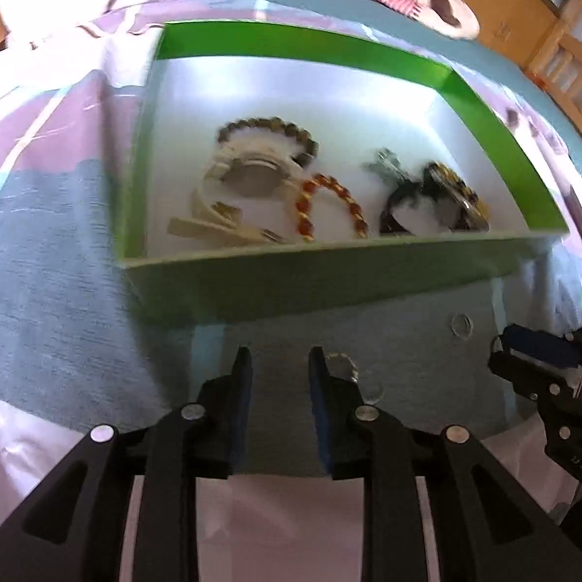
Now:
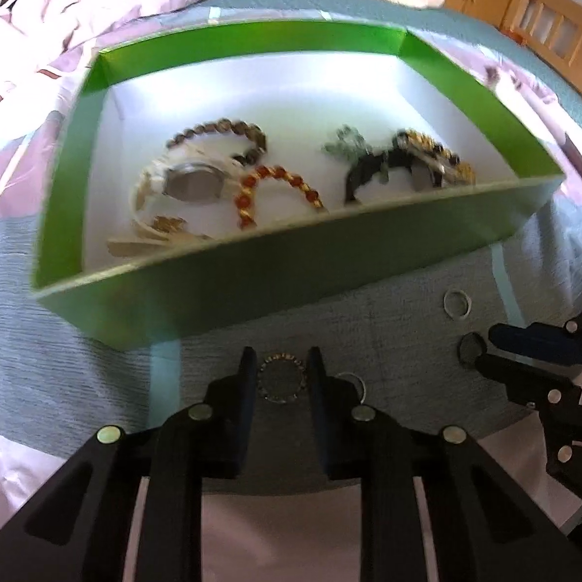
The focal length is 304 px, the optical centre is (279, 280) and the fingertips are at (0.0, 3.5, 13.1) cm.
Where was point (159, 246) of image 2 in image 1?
[224, 233]
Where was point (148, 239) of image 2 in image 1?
[212, 224]
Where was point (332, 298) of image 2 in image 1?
[361, 306]
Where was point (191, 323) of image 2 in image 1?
[240, 311]
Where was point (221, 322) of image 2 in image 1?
[267, 314]
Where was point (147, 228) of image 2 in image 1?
[214, 212]
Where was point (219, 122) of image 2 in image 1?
[271, 119]
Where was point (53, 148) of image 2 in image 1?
[96, 109]
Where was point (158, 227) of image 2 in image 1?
[220, 213]
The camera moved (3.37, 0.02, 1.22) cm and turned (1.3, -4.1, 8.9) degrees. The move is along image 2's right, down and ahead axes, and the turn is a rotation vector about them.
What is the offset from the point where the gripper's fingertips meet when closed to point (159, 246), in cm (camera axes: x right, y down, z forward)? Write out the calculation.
In image 1: (224, 233)
Lens distortion: small
Corrected for the turn = (224, 233) rotated by (-1.3, 4.1, -8.9) degrees = (240, 248)
Disparity in x = 240 - 159 = 81 px
Pixels from centre = 240 - 279 = -39 px
Depth = (focal length * move right - pixels from centre * move ahead) / disparity = (304 * 3.37 - (-39) * 1.22) / 81 = (1024.48 - (-47.58)) / 81 = 1072.06 / 81 = 13.2 cm
Right of the camera: about -5.6 cm
Down from the camera: about -1.6 cm
From the fingertips = (right, down, depth) - fingertips = (-5.6, -1.6, 13.2) - (0.0, 3.5, 13.1) = (-5.6, -5.1, 0.1) cm
Is that point where the fingertips would close? no
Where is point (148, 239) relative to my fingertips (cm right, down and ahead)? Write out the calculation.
In image 1: (212, 224)
Lens distortion: too large to triangulate
Depth: about 12.2 cm
Right of the camera: about -5.7 cm
Down from the camera: about -1.8 cm
From the fingertips = (right, down, depth) - fingertips = (-5.7, -1.8, 12.2) - (0.0, 3.5, 13.1) = (-5.7, -5.3, -0.9) cm
Is that point where the fingertips would close? no
